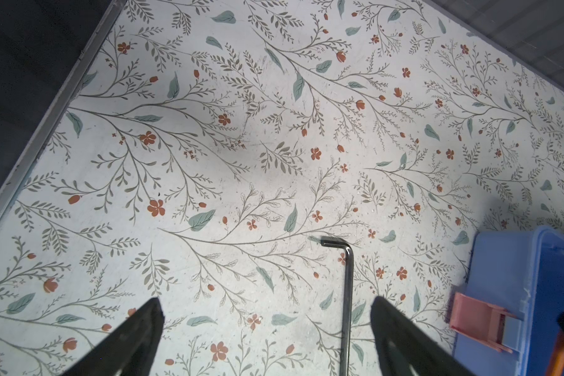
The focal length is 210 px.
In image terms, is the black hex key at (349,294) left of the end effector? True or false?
false
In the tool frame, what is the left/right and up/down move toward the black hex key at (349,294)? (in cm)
right by 10.9 cm, down by 14.8 cm
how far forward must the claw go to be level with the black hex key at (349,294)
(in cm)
12.4 cm
